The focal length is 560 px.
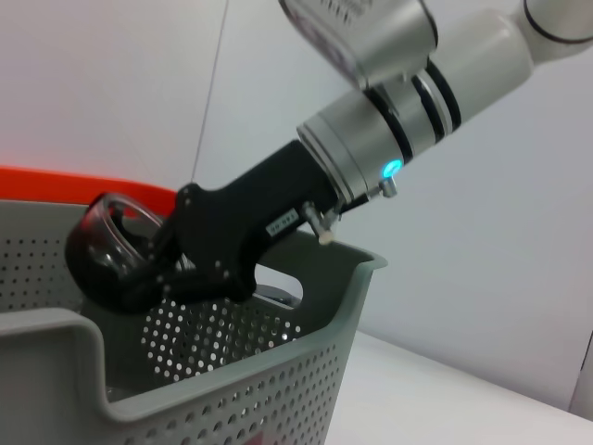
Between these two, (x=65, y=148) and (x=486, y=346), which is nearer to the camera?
(x=65, y=148)

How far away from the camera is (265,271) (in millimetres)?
773

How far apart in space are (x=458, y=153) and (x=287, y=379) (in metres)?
0.633

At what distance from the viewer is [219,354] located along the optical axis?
0.475 m

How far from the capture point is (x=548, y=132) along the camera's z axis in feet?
2.588

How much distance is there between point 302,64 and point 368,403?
0.415 metres

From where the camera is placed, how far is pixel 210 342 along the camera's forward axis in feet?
1.570

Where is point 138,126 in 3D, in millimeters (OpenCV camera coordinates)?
(-136, -89, 508)

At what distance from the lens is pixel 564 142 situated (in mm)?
781

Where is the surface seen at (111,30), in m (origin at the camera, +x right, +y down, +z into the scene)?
(-0.144, -0.158, 0.460)

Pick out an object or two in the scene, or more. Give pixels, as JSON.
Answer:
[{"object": "glass teacup", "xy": [107, 245]}]

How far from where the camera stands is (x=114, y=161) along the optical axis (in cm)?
49.5

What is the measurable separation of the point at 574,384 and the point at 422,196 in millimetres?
335

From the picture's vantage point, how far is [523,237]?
0.807 metres

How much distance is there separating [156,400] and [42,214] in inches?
11.13

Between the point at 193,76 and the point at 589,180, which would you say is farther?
the point at 589,180

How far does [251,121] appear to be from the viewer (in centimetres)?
65.2

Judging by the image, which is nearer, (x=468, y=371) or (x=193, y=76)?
(x=193, y=76)
